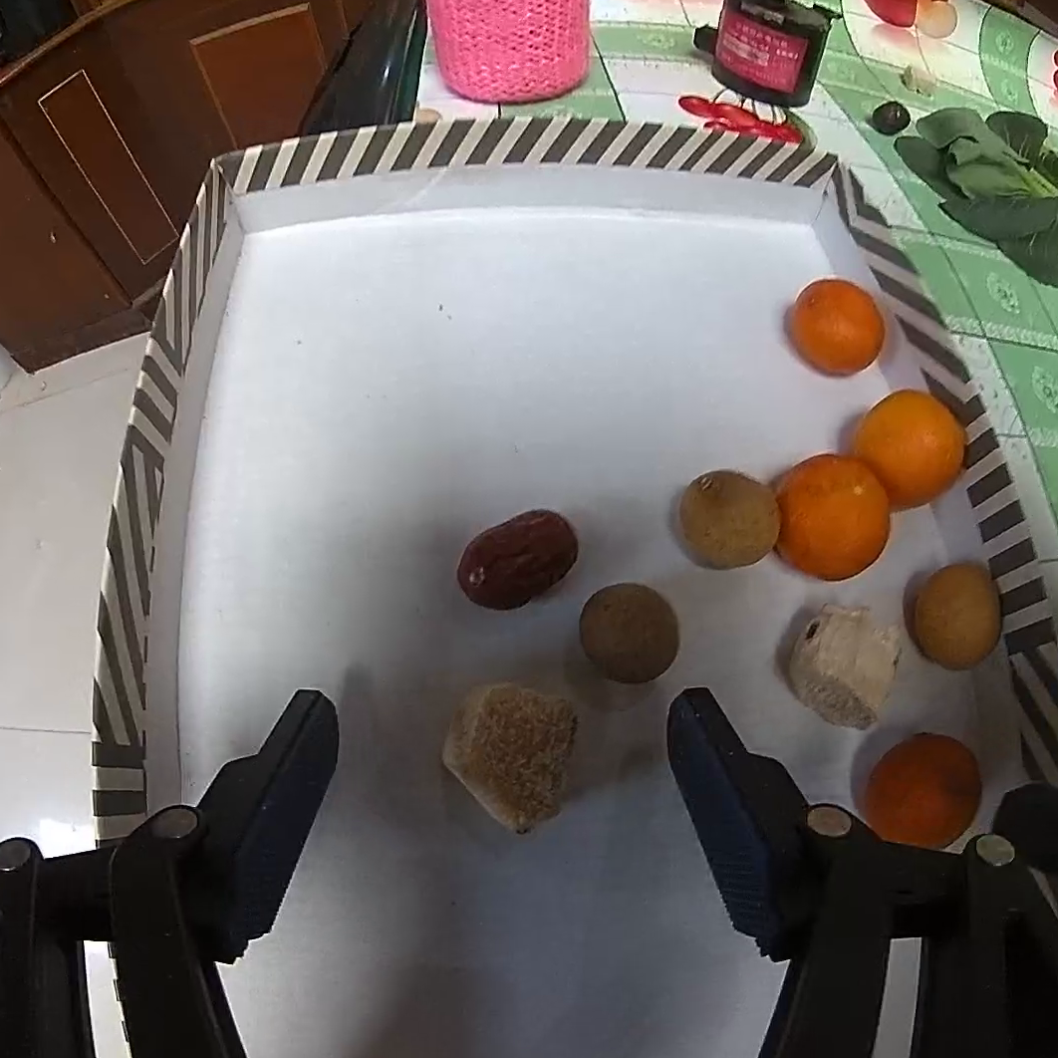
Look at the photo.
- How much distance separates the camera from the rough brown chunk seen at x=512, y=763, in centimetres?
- approximately 11.7 cm
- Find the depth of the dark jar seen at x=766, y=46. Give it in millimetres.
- approximately 208 mm
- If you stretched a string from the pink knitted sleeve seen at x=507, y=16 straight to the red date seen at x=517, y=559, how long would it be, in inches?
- approximately 9.2 in
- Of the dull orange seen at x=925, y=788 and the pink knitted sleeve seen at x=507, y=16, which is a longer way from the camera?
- the pink knitted sleeve
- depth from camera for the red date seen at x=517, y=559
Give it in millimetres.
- approximately 135 mm
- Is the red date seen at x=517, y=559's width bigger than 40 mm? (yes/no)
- no
